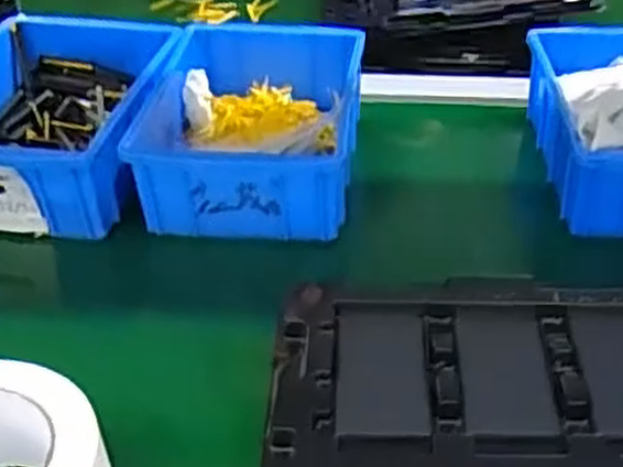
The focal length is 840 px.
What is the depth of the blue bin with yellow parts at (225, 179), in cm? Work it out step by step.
Edge pixels: (120, 141), (357, 141)
Actual size ≈ 16.7 cm
Size in pixels = 357 - 120 = 237 px
Depth = focal length * actual size / size in pixels = 840 * 16.7 / 237 = 59.2 cm
